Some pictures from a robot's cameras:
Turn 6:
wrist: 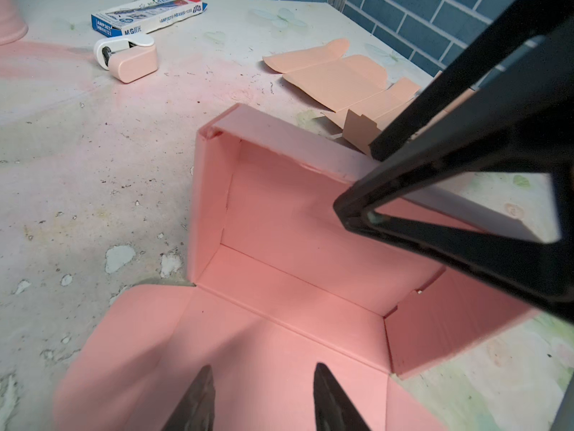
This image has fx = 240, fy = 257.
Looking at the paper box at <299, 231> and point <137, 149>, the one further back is point <137, 149>.
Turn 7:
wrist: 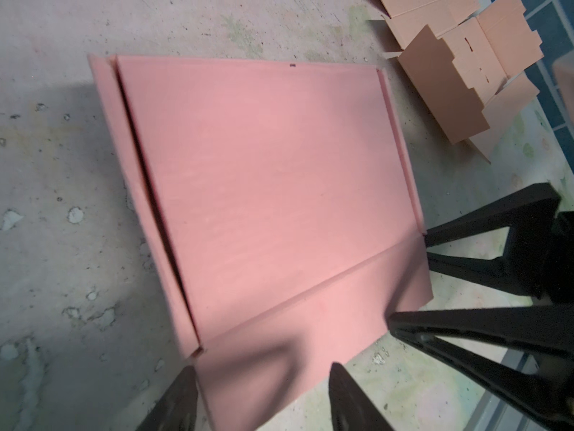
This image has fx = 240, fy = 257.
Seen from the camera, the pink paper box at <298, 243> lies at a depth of 113 mm.
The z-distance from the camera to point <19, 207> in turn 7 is 96 mm.
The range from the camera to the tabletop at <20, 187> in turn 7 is 98 mm.
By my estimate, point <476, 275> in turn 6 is 82 mm from the camera.
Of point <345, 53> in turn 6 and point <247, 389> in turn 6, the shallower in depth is point <247, 389> in turn 6.
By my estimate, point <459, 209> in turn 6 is 112 mm from the camera.
